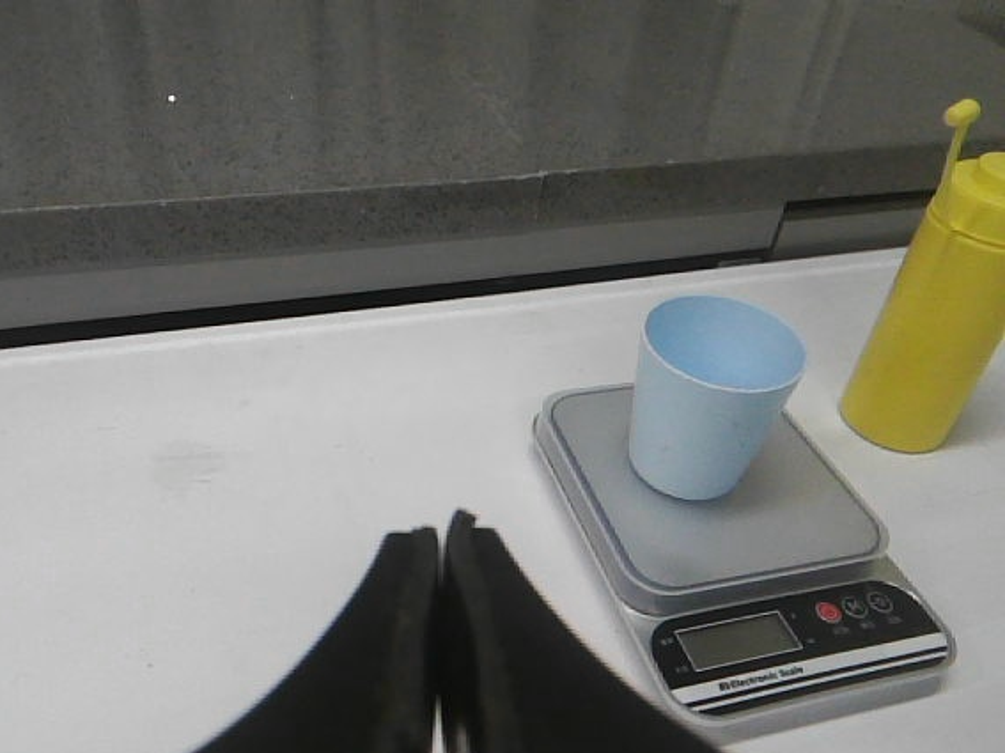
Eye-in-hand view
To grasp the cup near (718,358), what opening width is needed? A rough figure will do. About 6 cm
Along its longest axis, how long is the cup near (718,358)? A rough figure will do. About 10 cm
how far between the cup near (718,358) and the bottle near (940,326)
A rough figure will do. About 14 cm
